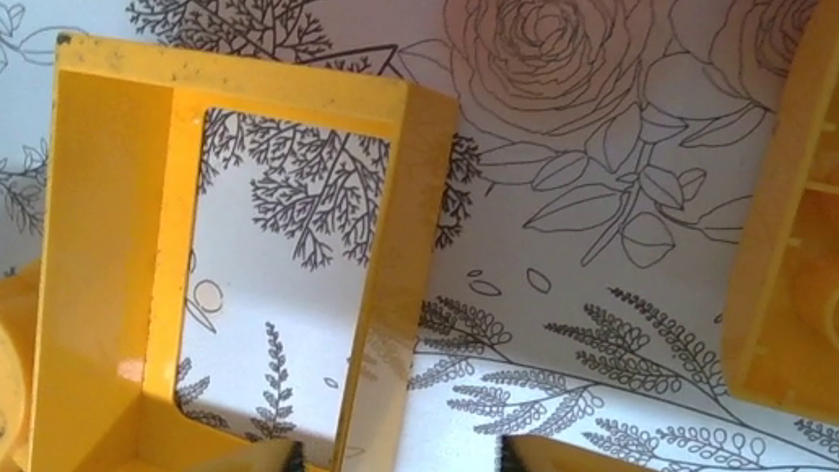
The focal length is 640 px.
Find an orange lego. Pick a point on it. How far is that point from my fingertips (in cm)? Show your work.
Where the fingertips would meet: pixel (403, 466), depth ≈ 9.3 cm
Orange lego: pixel (818, 298), depth ≈ 8.9 cm
Ahead = object depth − fingertip depth = 8.9 − 9.3 = -0.4 cm
Right of the fingertips ≈ 5.9 cm
Down from the fingertips ≈ -2.5 cm
Distance = √(ahead² + right² + down²) = √((-0.4)² + 5.9² + (-2.5)²) = 6.4 cm
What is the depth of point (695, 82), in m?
0.11
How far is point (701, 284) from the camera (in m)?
0.11
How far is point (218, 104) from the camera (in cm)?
13.5
